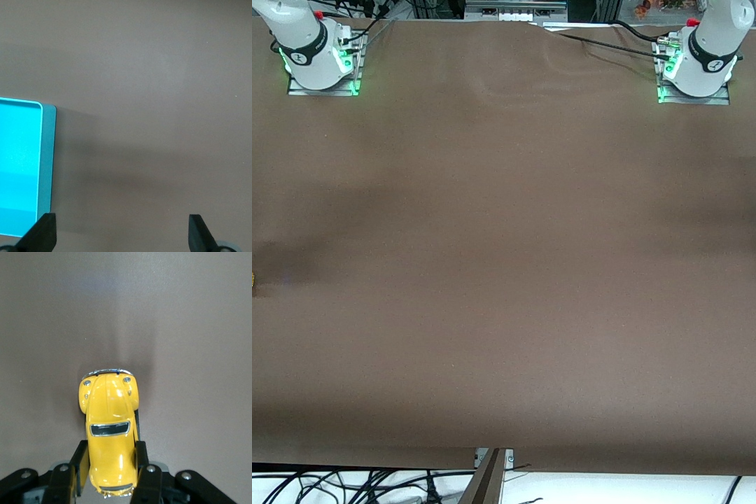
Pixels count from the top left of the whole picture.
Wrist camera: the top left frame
end effector approach distance the blue bin at (x=47, y=167) = 39 cm.
the blue bin at (x=47, y=167) horizontal side vs hand = Left.
